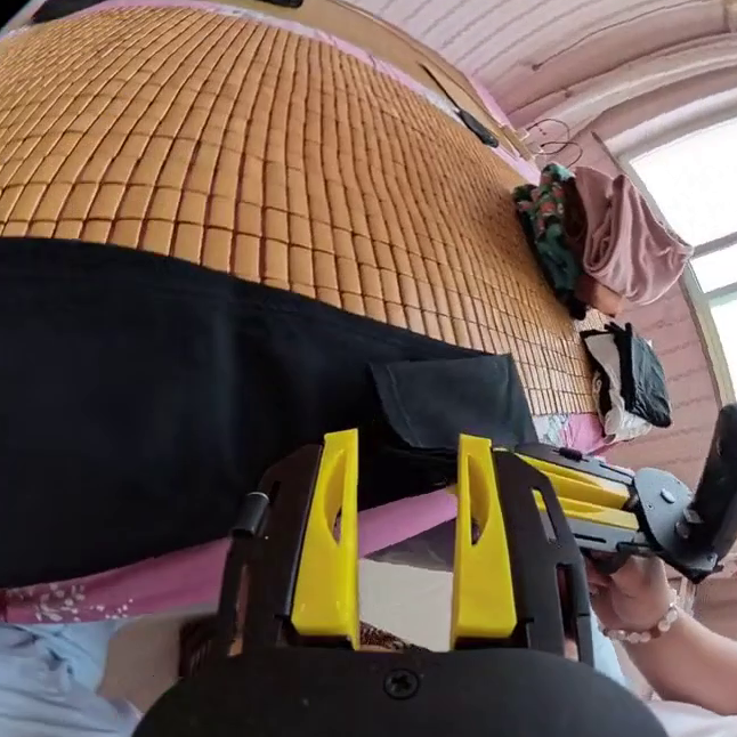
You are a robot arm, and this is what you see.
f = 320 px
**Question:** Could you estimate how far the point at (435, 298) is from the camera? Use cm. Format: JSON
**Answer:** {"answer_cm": 38.6}

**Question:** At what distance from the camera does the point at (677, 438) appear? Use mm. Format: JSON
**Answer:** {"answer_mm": 1051}

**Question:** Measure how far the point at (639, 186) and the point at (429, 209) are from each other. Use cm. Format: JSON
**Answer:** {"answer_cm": 196.3}

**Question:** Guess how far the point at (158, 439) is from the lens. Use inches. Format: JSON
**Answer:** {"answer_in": 6.4}

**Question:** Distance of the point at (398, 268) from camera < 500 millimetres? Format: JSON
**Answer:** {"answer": true}

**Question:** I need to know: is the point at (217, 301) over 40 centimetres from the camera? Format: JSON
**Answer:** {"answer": false}

